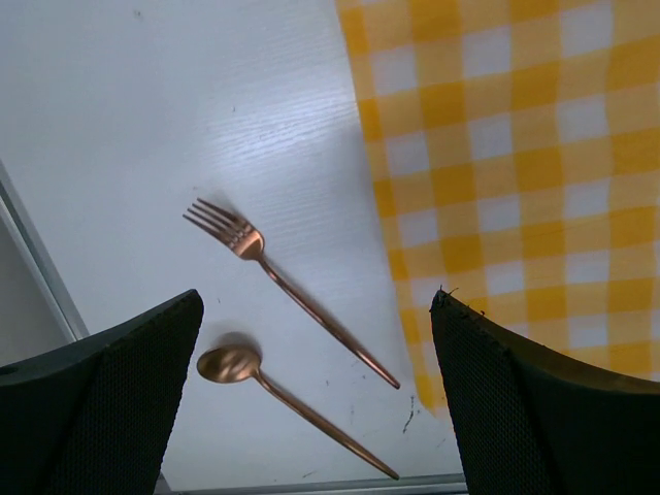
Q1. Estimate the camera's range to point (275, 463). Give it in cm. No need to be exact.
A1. Close to 39 cm.

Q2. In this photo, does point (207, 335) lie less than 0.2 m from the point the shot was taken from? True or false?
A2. False.

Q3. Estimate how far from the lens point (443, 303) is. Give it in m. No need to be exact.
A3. It's about 0.13 m away.

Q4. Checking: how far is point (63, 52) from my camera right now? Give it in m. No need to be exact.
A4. Maybe 0.27 m.

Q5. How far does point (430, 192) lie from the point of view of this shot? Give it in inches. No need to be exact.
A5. The camera is 10 in from point (430, 192).

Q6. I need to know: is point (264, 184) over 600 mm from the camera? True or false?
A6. False.

